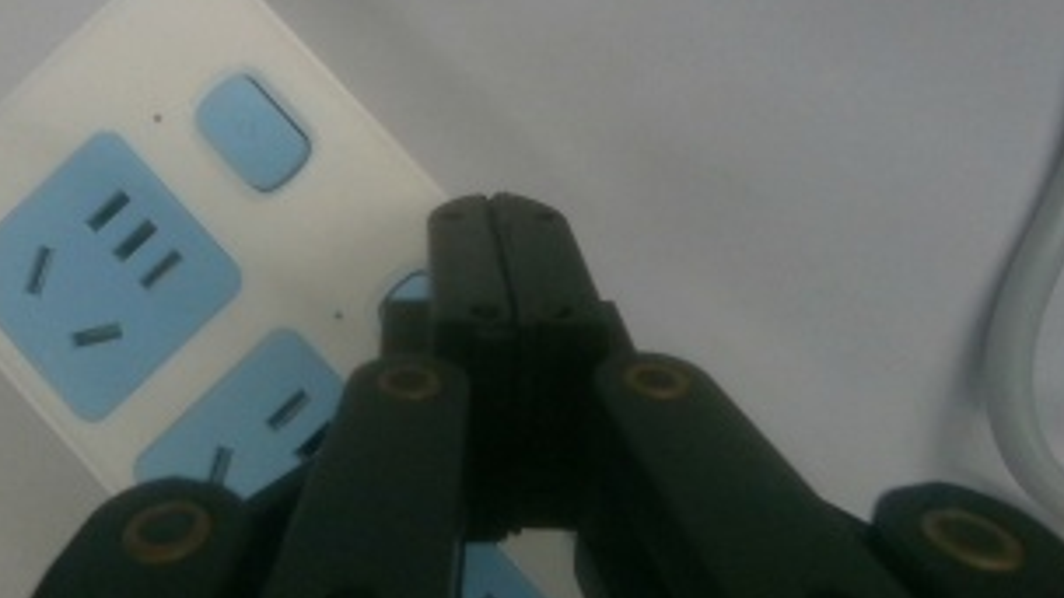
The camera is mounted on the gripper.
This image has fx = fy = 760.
need width of the blue button near <246, 124>
=> About 12 mm
Measure longest side of the blue button near <246, 124>.
=> About 18 mm
